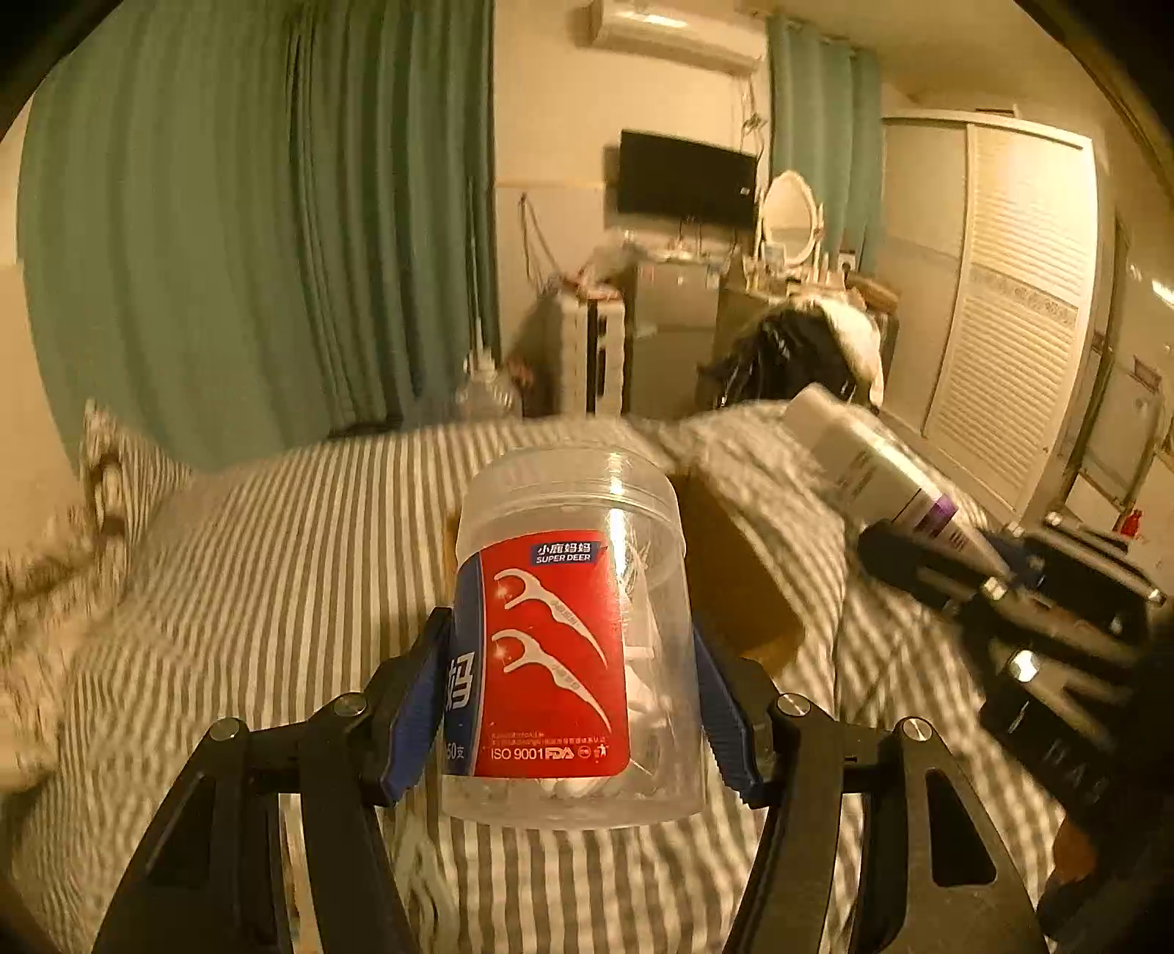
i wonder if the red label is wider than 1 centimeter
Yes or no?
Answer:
yes
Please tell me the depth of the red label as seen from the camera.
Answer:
7.2 centimeters
